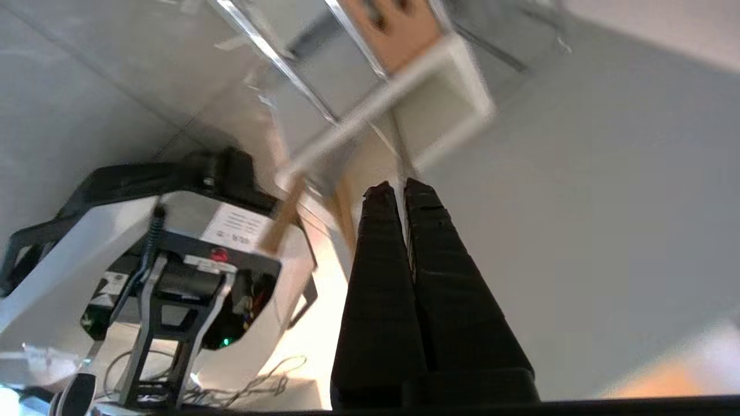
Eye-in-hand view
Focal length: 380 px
Estimate the camera's range to the surface at (588,208). Use cm. Roughly is fine. Tell me briefly.
Estimated at 23 centimeters.

How much distance separates the camera from the surface at (565,389) (cm)? Roughly is fine. Tell me briefly.
18 centimeters or so.

What's the length of the vector from the surface at (658,315) to the surface at (565,389) (cm)? Roughly is fine. Tell me briefly.
Around 6 centimeters.

From this vantage point, how far off is the surface at (658,315) (cm)? Roughly is fine. Tell me briefly.
Approximately 17 centimeters.

What's the camera-distance offset of the surface at (95,309) beyond the surface at (528,40) (cm)? Roughly is fine. Tell me briefly.
By about 43 centimeters.

